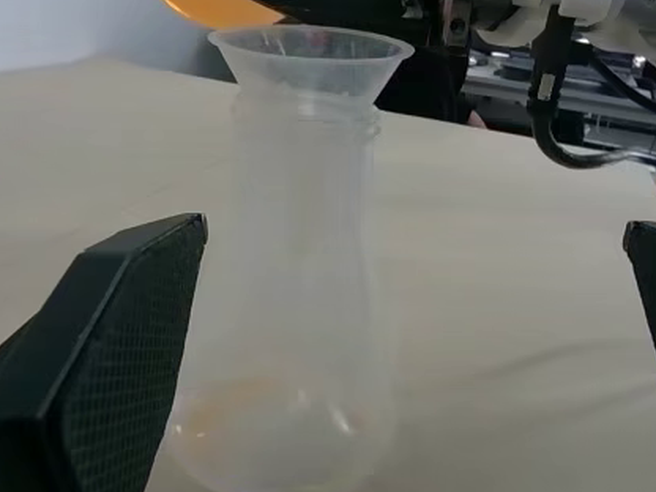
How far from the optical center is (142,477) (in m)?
0.079

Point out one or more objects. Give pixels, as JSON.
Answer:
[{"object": "funnel", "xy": [311, 63]}, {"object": "bottle", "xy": [287, 339]}]

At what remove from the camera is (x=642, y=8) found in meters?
0.219

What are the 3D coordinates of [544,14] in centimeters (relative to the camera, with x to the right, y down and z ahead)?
(7.3, -7.8, 19.8)

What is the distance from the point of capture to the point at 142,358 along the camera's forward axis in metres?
0.077

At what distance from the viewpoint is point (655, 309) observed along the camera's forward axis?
91mm

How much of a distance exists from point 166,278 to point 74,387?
2.6 centimetres

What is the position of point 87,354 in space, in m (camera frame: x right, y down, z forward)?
(-0.023, 0.011, 0.063)

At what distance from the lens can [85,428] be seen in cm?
6.4

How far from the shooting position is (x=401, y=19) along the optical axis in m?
0.218

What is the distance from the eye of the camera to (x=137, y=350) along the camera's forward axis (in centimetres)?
7.5

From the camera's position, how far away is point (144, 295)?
0.253 feet
